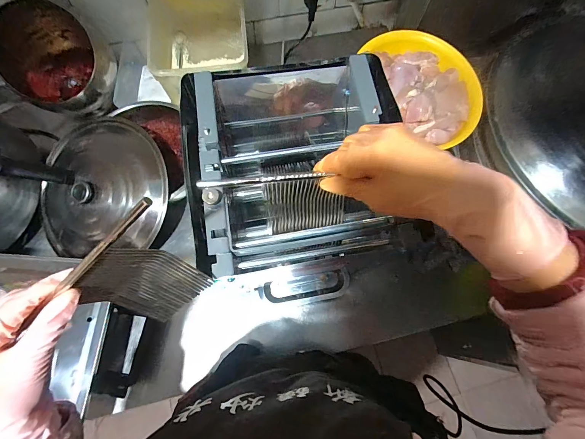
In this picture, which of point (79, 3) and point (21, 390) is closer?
point (21, 390)

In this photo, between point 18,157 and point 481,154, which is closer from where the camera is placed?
point 18,157

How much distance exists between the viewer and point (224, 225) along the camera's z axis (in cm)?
34.5

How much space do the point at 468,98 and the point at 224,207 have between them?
0.63 m

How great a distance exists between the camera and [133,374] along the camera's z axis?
20.65 inches

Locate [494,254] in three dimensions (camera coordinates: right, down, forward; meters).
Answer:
(0.160, 0.028, 0.235)

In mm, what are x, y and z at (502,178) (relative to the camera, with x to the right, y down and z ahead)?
(166, -32, 233)

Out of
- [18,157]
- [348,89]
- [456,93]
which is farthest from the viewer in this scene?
[456,93]

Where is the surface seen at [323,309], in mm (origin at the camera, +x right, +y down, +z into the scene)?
(64, 183, 603)

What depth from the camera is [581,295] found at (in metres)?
0.20

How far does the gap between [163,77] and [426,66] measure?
0.59m

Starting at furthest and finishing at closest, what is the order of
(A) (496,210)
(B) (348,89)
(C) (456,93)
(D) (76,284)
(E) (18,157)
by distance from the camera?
(C) (456,93)
(E) (18,157)
(B) (348,89)
(D) (76,284)
(A) (496,210)

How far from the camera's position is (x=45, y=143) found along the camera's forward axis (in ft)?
2.17

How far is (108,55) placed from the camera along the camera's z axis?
25.13 inches

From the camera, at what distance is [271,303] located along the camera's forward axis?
1.984 feet

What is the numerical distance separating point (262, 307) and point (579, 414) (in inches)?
18.60

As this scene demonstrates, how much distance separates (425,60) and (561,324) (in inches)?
26.30

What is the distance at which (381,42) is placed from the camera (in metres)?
0.70

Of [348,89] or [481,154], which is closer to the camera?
[348,89]

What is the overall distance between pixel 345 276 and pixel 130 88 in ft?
2.18

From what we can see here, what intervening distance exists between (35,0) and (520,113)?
1.04m

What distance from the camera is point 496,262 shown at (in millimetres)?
240

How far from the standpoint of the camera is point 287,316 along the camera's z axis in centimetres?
60.0
